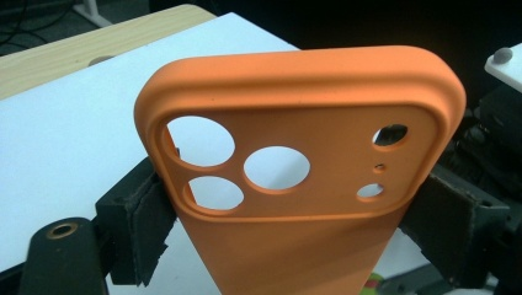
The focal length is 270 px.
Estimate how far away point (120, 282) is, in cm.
7.1
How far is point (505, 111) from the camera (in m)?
0.14
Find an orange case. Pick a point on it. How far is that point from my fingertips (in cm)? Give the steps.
Where the fingertips would meet: at (283, 165), depth ≈ 11.4 cm
Orange case: at (296, 242), depth ≈ 9.1 cm
Ahead = object depth - fingertip depth = 9.1 - 11.4 = -2.3 cm
Right of the fingertips ≈ 0.2 cm
Down from the fingertips ≈ 2.5 cm
Straight-line distance = sqrt(ahead^2 + right^2 + down^2) = sqrt((-2.3)^2 + 0.2^2 + 2.5^2) = 3.4 cm
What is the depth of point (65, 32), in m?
1.42
